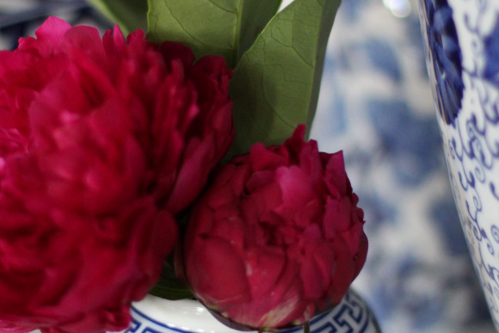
I need the width of the magenta peony bloom at (x=274, y=236). Round it. Something like 0.06 meters.
Could you estimate how far the magenta peony bloom at (x=274, y=236) is from the camera? Round it. I'd estimate 0.46 meters.
